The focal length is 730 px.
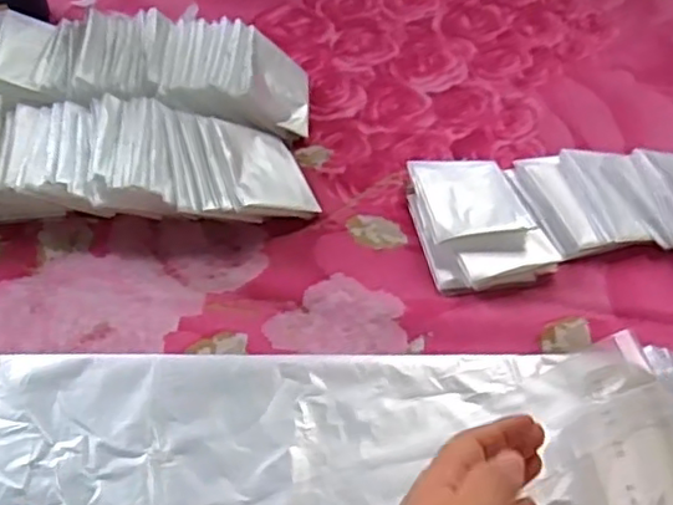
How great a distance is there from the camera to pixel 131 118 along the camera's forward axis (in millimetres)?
498

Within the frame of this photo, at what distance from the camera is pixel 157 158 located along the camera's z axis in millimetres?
483

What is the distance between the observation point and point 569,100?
60.4cm

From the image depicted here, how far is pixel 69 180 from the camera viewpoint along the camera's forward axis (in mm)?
470

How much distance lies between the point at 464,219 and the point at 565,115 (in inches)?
6.52

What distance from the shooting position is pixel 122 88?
20.27 inches

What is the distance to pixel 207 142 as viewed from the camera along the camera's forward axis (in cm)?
49.8

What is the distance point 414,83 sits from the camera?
60.6 cm

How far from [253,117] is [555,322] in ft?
0.823

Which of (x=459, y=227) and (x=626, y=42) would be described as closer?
(x=459, y=227)

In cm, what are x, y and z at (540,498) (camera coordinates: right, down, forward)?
(10.5, 12.9, 38.7)

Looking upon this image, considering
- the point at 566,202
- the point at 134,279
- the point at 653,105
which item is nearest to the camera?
the point at 134,279

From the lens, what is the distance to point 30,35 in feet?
1.785

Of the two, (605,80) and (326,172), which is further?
(605,80)

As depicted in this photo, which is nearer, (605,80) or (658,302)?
(658,302)

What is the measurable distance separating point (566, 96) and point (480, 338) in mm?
253

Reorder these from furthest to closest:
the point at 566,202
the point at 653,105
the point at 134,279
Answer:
1. the point at 653,105
2. the point at 566,202
3. the point at 134,279

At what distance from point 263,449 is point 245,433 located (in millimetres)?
13

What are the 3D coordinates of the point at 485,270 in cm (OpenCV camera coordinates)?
(9.3, 1.2, 47.6)

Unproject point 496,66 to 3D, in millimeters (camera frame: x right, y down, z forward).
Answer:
(130, -152, 628)

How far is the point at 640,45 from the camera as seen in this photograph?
65.5cm

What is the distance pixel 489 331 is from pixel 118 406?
0.743 feet

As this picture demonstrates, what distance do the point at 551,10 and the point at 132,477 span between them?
1.783 feet
